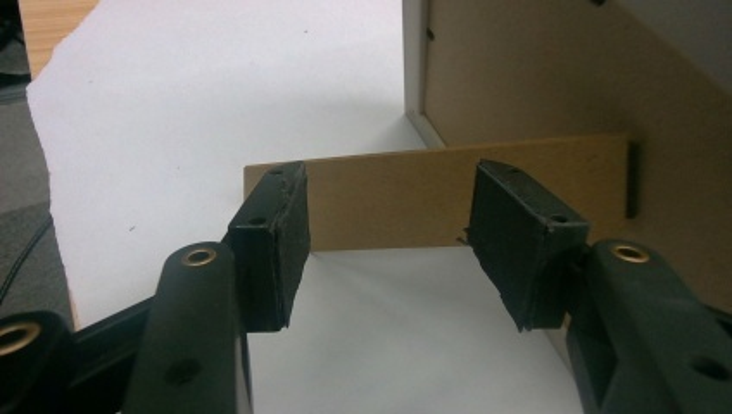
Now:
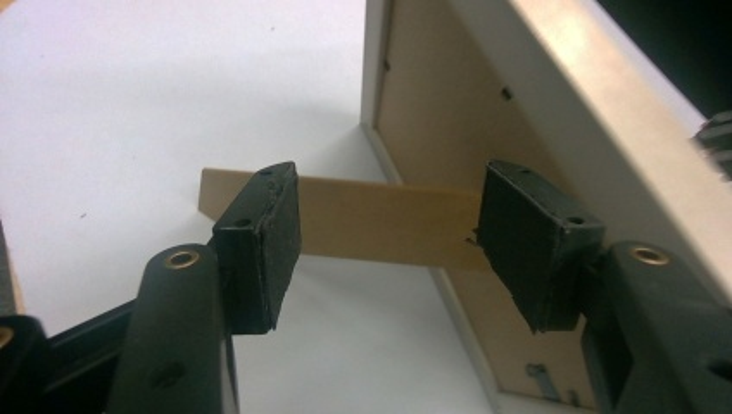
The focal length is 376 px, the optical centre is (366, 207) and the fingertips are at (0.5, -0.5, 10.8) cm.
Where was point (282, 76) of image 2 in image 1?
[320, 75]
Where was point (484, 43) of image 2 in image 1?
out of view
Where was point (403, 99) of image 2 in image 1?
[454, 67]
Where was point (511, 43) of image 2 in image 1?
out of view
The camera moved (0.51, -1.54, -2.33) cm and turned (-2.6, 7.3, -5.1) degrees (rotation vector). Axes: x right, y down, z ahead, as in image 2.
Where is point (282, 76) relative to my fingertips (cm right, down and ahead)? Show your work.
In image 1: (320, 75)
Lens distortion: small
Without the rotation = (320, 75) rotated by (2.6, -7.3, 5.1) degrees = (282, 46)
Parallax in y = 46 − 76 = -30 px
Pixels from centre = 46 − 207 = -161 px
Depth = (focal length × move down − pixels from centre × move ahead) ÷ parallax = (376 × (-1.54) − (-161) × (-2.33)) ÷ (-30) = (-579.04 − 375.13) ÷ (-30) = -954.17 ÷ (-30) = 31.8 cm
Right of the camera = (x − centre x) × depth ÷ focal length = (282 − 366) × 31.8 ÷ 376 = -7.1 cm
Down from the camera = (y − centre y) × depth ÷ focal length = (76 − 207) × 31.8 ÷ 376 = -11.1 cm
From the fingertips = (right, down, depth) − fingertips = (-7.1, -11.1, 31.8) − (0.5, -0.5, 10.8) = (-7.6, -10.6, 21.0) cm
Between the fingers? no
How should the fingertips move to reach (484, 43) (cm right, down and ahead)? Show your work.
In image 1: out of view, so can't triangulate
Depth ≈ 12.7 cm
Right of the camera = (x − centre x) × depth ÷ focal length = (484 − 366) × 12.7 ÷ 376 = 4.0 cm
Down from the camera = (y − centre y) × depth ÷ focal length = (43 − 207) × 12.7 ÷ 376 = -5.5 cm
From the fingertips = (right, down, depth) − fingertips = (4.0, -5.5, 12.7) − (0.5, -0.5, 10.8) = (3.5, -5.0, 1.9) cm
Between the fingers? no
